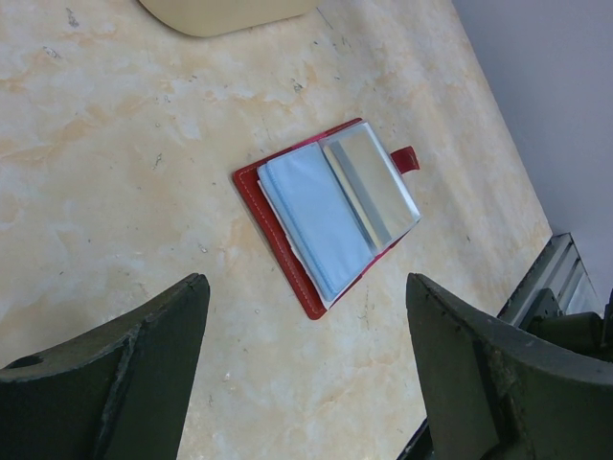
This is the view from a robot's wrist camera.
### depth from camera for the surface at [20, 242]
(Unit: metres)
0.166m.

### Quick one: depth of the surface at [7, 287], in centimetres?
15.8cm.

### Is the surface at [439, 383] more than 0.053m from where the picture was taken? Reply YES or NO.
YES.

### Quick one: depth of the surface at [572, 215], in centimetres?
68.7cm.

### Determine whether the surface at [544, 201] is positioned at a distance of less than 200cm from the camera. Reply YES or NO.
YES.

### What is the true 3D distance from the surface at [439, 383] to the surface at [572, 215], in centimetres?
70.9cm.

